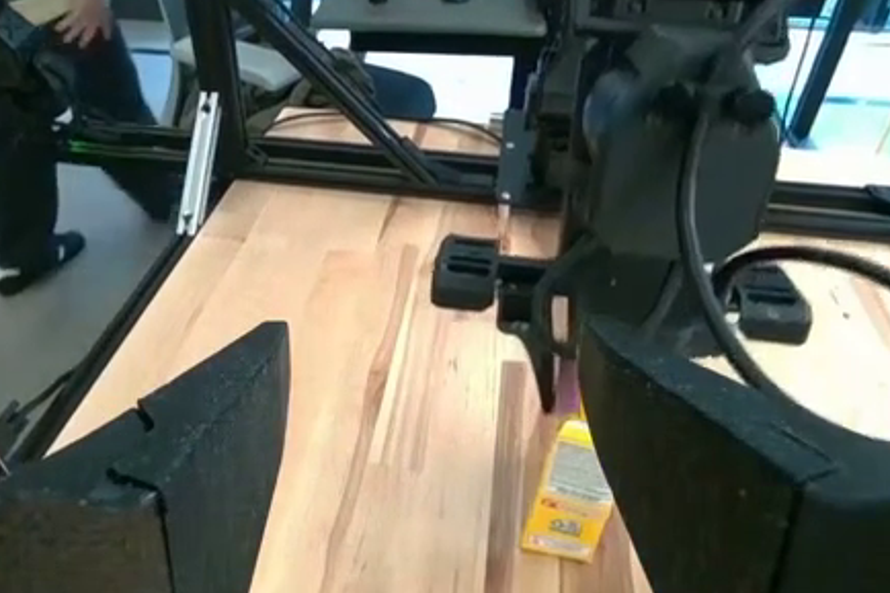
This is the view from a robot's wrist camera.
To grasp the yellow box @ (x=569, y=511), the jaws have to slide right.
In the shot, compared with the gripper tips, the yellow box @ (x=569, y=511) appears lower.
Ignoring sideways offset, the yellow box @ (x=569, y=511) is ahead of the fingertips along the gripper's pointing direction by 202 millimeters.
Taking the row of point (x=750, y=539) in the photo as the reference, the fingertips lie above it.
